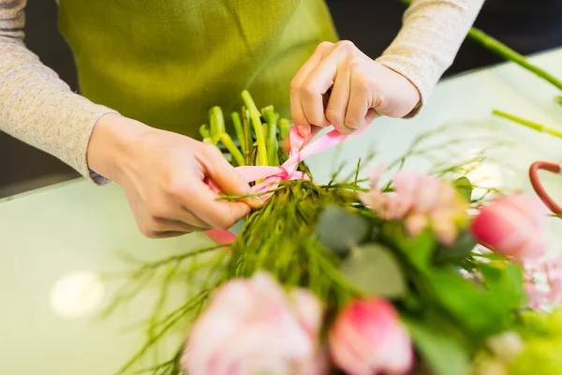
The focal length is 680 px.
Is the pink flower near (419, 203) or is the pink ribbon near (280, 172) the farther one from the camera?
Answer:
The pink ribbon
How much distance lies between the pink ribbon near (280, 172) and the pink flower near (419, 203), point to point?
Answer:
24.1 cm
